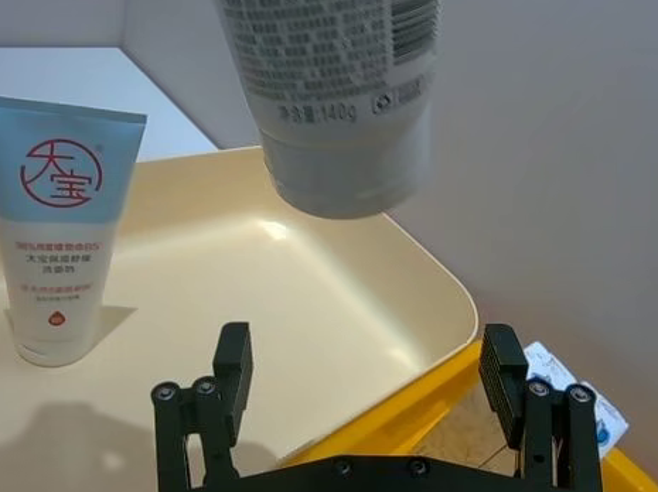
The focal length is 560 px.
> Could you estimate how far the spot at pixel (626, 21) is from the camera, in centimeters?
~29.9 centimeters
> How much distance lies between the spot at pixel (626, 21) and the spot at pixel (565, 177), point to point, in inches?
~3.7 inches
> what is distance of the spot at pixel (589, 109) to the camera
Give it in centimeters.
~32.5 centimeters
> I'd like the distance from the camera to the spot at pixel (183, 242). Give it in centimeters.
~47.1 centimeters
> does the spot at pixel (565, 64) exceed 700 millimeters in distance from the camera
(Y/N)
N
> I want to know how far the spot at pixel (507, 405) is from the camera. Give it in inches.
~5.8 inches
